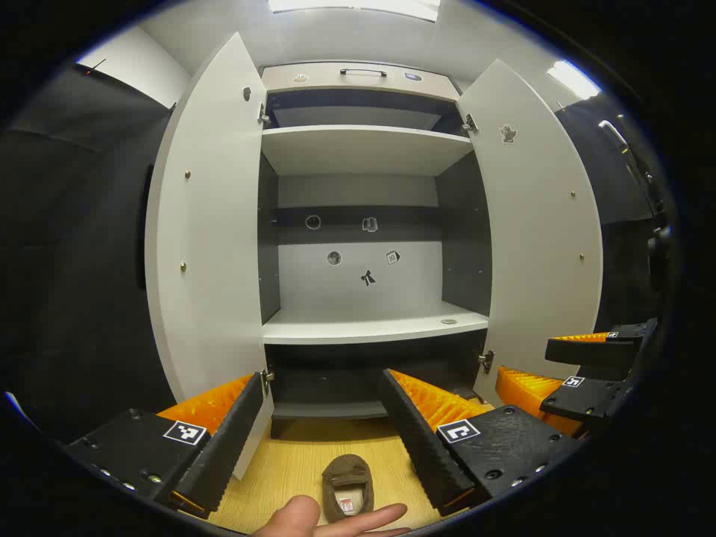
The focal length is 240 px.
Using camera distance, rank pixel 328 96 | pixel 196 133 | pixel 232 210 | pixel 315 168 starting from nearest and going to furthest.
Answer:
pixel 196 133, pixel 232 210, pixel 328 96, pixel 315 168

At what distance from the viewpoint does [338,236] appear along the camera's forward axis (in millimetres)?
693

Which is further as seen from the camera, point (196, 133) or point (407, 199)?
point (407, 199)

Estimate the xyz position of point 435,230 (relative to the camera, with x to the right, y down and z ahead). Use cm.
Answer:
(25.6, -14.1, 74.1)

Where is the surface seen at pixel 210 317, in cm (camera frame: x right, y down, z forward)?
(-15.8, 6.0, 21.7)

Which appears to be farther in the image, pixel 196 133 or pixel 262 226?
pixel 262 226

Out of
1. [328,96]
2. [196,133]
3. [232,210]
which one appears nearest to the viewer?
[196,133]

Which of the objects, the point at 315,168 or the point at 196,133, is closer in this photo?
the point at 196,133

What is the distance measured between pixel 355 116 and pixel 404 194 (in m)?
0.320

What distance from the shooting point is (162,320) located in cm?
13.4

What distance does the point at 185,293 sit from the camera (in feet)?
0.568

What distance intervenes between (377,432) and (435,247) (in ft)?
2.018

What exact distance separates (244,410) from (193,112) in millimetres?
294

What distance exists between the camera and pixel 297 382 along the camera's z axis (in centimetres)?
48.1

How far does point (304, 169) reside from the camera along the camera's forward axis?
63.0 cm

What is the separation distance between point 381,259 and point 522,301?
444mm

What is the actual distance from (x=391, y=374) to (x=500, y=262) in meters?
0.383

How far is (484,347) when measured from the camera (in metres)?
0.422

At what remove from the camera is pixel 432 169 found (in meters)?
0.652

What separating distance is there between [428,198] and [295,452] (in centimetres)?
87.9

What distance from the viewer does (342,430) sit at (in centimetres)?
42.5

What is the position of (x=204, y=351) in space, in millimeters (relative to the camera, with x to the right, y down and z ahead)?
(-152, 96, 191)

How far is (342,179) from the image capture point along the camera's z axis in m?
0.706
